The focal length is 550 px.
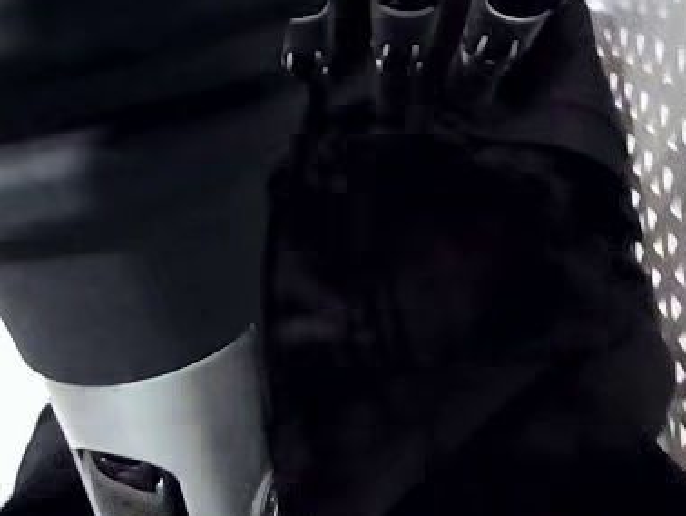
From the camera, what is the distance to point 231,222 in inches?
2.46

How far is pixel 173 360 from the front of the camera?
0.205 feet

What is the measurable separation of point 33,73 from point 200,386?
0.124 ft

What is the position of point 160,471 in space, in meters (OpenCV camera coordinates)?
(-0.023, 0.027, 0.068)

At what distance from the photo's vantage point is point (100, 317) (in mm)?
59

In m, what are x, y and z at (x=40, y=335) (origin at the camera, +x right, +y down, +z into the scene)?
(-0.035, 0.009, 0.061)

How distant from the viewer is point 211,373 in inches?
2.56

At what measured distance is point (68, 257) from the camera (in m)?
0.06

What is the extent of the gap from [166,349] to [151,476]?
0.02 metres

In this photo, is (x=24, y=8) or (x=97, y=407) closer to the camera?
(x=24, y=8)

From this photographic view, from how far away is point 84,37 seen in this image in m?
0.04

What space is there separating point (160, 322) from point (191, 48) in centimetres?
3.0

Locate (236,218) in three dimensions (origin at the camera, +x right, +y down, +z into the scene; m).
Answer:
(-0.012, -0.005, 0.063)

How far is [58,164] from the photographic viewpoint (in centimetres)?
4.9

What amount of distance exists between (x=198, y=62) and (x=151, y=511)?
5.4 centimetres

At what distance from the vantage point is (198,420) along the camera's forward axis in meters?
0.07

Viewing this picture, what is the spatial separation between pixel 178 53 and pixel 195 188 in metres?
0.01

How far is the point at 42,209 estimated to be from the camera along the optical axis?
5.0 cm

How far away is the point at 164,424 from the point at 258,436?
15 mm
